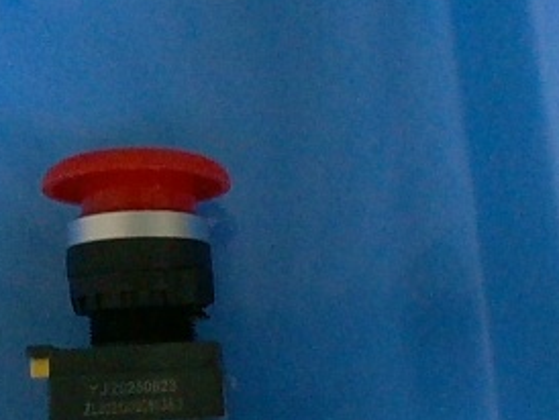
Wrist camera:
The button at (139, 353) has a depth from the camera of 15.1 cm.
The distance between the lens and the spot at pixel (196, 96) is 20.0 cm.
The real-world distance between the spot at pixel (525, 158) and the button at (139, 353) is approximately 9.1 cm.
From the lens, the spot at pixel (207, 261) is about 16.2 cm away.
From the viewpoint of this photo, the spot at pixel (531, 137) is 17.4 cm away.
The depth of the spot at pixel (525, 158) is 17.5 cm.
